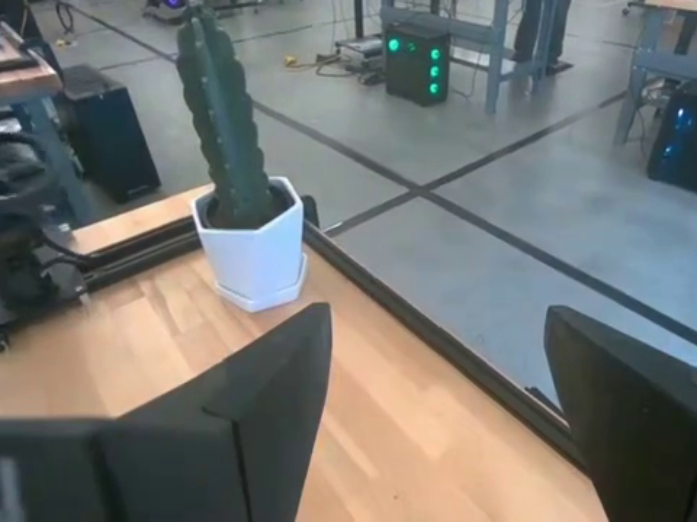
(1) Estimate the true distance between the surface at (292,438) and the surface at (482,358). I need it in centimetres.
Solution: 48.1 centimetres
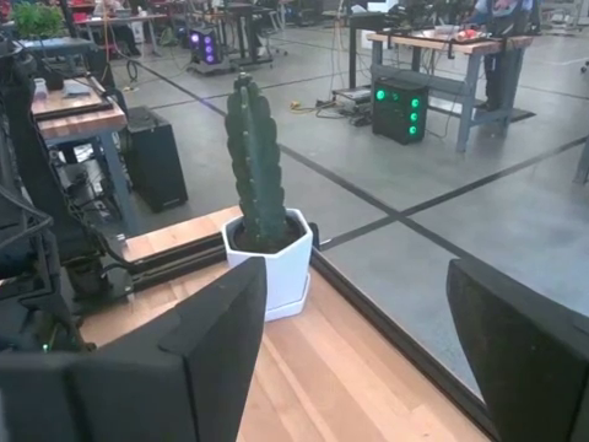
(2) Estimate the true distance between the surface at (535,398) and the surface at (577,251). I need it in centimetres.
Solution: 247.7 centimetres
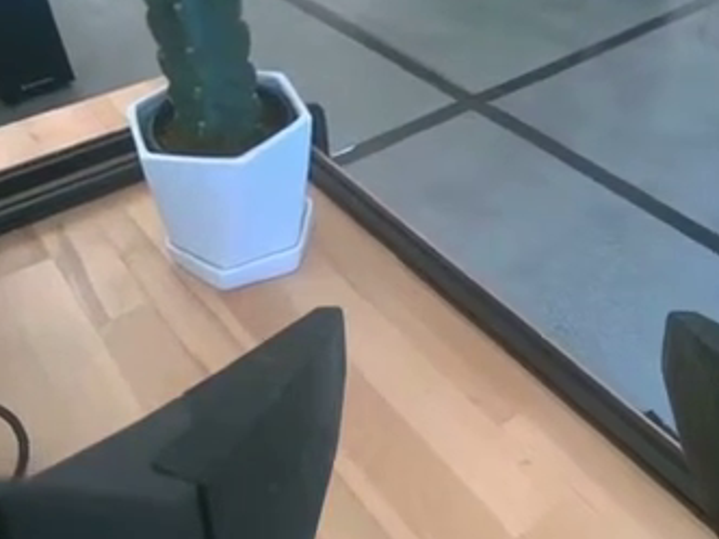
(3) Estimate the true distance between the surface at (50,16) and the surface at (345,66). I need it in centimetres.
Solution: 101.2 centimetres
